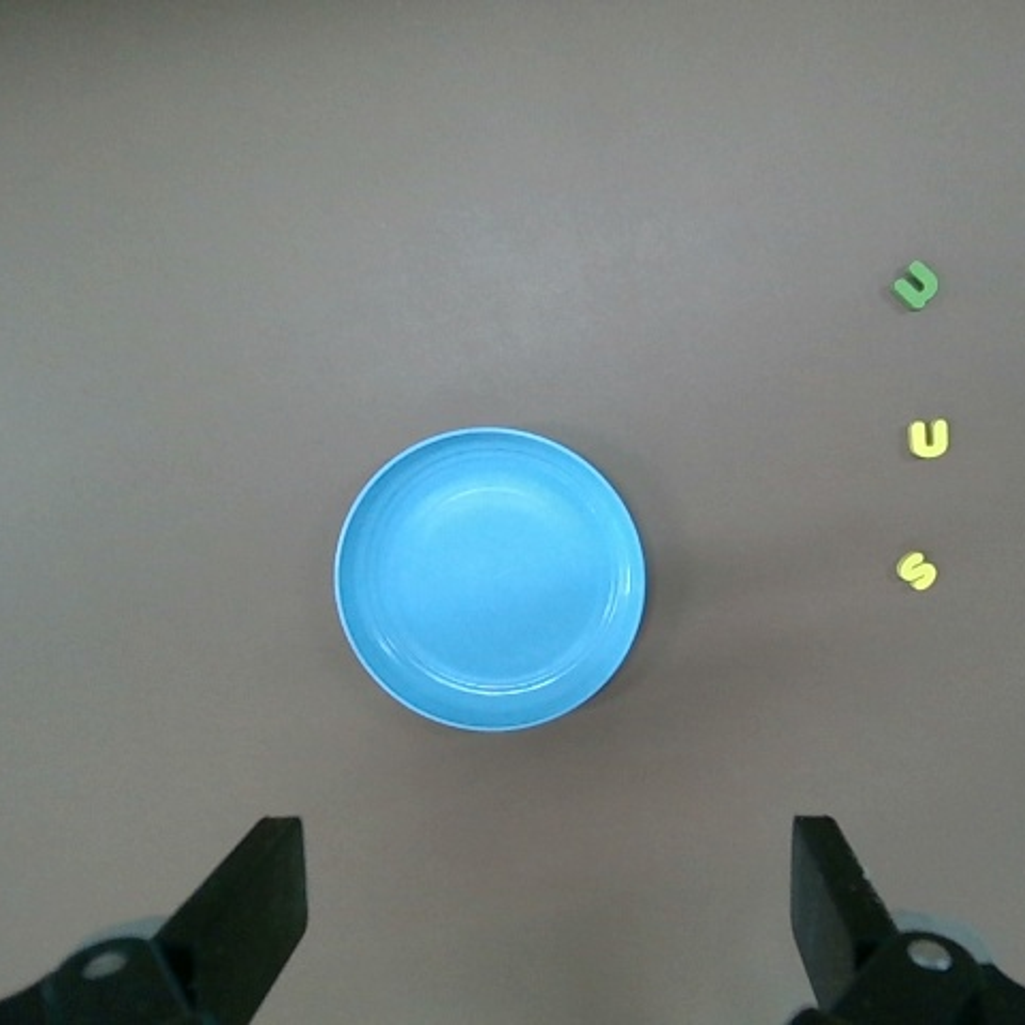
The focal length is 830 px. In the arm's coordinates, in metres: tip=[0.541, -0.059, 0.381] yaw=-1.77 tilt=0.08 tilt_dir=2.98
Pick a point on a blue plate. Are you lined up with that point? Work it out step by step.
Blue plate: at (490, 560)
Going straight down, the gripper lands at: (585, 522)
Gap right in the image ≈ -0.063 m
Gap up in the image ≈ -0.024 m
Image right, in the arm's axes = (cos(yaw), sin(yaw)) = (cos(-1.77), sin(-1.77)) = (-0.198, -0.980)
Image up, in the arm's axes = (-sin(yaw), cos(yaw)) = (0.980, -0.198)
Move = gap right * image right + gap up * image up = -0.063 * (-0.198, -0.980) + (-0.024) * (0.980, -0.198) = (-0.011, 0.066) m
Goal = tip + move = (0.541, -0.059) + (-0.011, 0.066) = (0.530, 0.007) m
Distance to move = sqrt((-0.011)^2 + 0.066^2) = 0.067 m
Lined up (within 0.02 m)? 0.067 >= 0.02, so no
